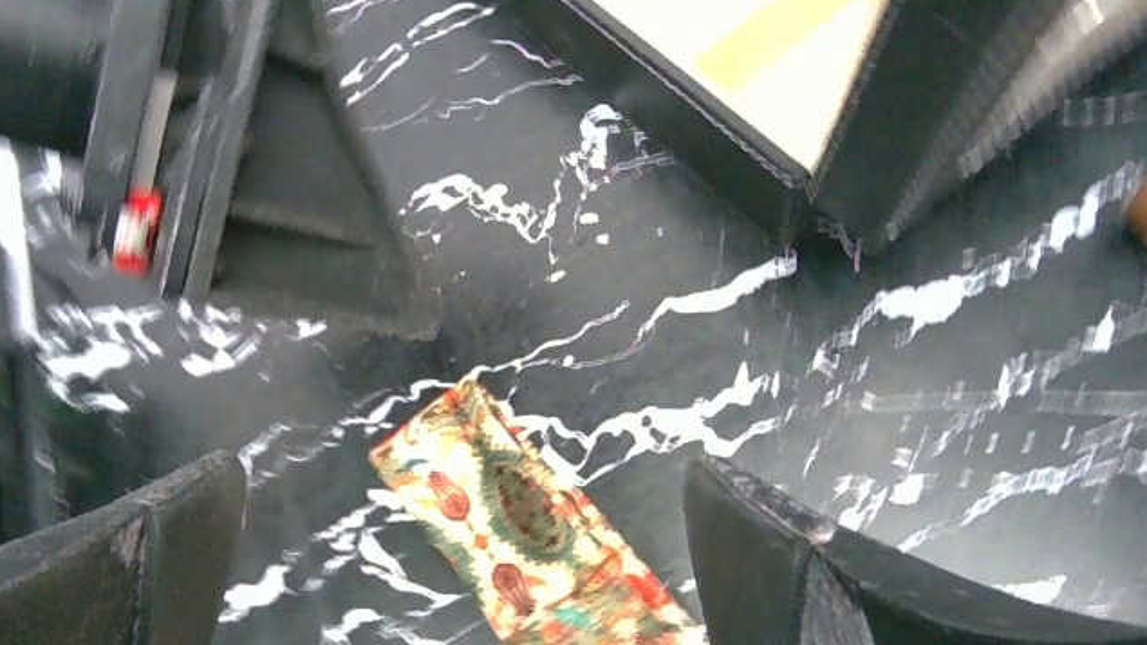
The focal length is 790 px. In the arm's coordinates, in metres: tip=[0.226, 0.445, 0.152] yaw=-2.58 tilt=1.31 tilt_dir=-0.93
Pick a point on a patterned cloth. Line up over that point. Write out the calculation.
Patterned cloth: pixel (604, 640)
Spot straight below the gripper: (584, 578)
Offset right in the image ≈ 0.005 m
Offset up in the image ≈ -0.020 m
Image right, in the arm's axes = (cos(yaw), sin(yaw)) = (cos(-2.58), sin(-2.58)) = (-0.846, -0.533)
Image up, in the arm's axes = (-sin(yaw), cos(yaw)) = (0.533, -0.846)
Move = offset right · image right + offset up · image up = 0.005 · (-0.846, -0.533) + (-0.020) · (0.533, -0.846) = (-0.015, 0.014) m
Target = tip + move = (0.226, 0.445) + (-0.015, 0.014) = (0.211, 0.459) m
Distance to move = √((-0.015)² + 0.014²) = 0.021 m
Lined up to begin with (within 0.02 m)? 0.021 ≥ 0.02, so no
